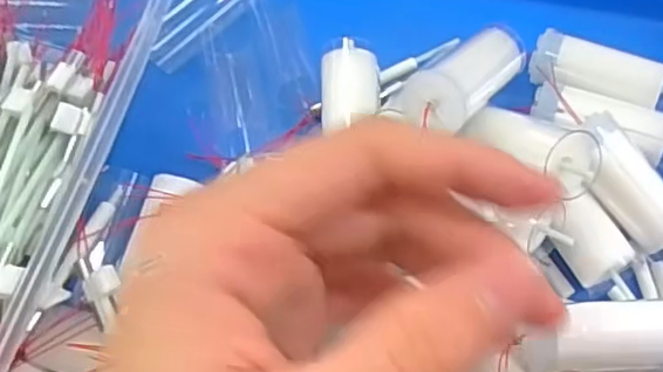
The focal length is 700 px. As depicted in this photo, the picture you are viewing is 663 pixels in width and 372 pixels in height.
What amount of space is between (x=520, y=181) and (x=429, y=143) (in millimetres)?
21

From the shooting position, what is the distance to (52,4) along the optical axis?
0.278 metres

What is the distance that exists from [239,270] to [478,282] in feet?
0.145

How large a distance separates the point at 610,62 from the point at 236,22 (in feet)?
0.467

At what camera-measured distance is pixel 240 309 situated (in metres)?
0.132

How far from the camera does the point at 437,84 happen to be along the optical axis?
206 millimetres

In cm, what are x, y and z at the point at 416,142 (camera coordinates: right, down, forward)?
(1.7, -0.9, 13.9)

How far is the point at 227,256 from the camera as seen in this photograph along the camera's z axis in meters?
0.132

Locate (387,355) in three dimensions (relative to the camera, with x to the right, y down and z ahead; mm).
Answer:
(10, 29, 118)

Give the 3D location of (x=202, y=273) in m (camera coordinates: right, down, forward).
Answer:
(-0.022, 0.016, 0.130)

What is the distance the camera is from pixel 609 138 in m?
0.213

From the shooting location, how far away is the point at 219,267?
13.1cm

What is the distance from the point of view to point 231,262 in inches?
5.22

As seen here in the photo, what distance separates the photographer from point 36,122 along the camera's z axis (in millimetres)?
227

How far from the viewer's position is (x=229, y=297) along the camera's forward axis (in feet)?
0.432
